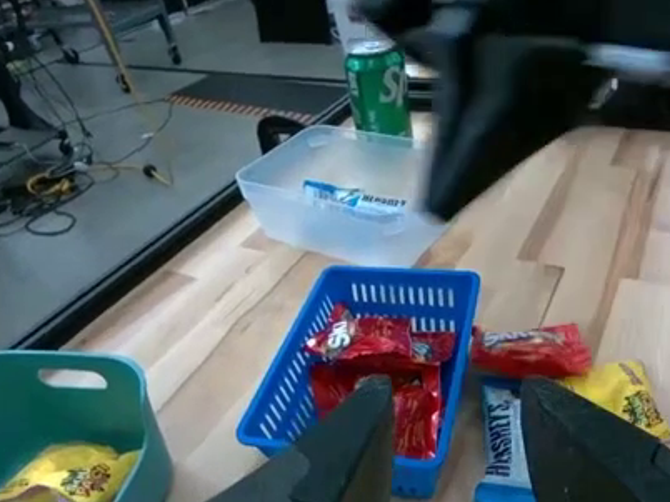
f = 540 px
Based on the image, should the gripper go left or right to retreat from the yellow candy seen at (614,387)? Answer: left
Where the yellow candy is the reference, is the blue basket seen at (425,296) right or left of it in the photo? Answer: left
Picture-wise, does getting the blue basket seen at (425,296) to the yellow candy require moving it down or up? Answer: down
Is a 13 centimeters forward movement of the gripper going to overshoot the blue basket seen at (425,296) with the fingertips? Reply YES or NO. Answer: NO
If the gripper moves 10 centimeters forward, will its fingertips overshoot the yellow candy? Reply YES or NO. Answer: NO
